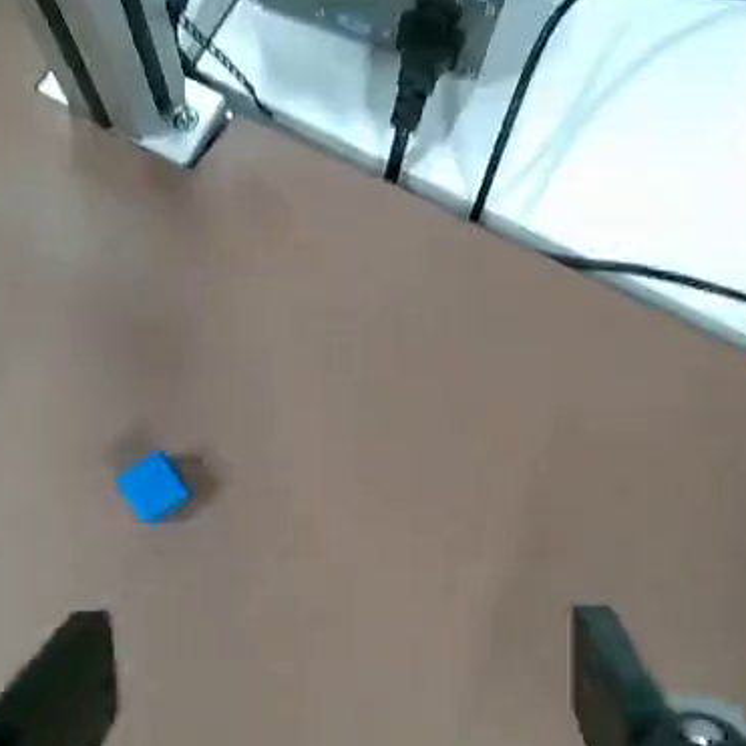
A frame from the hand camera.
How far does the arm still need to advance before the fingertips are even with the small blue magnetic cube at (151, 487)?
Answer: 5.8 inches
distance left right from fingers to the small blue magnetic cube at (151, 487)?
Answer: left: 3.4 inches
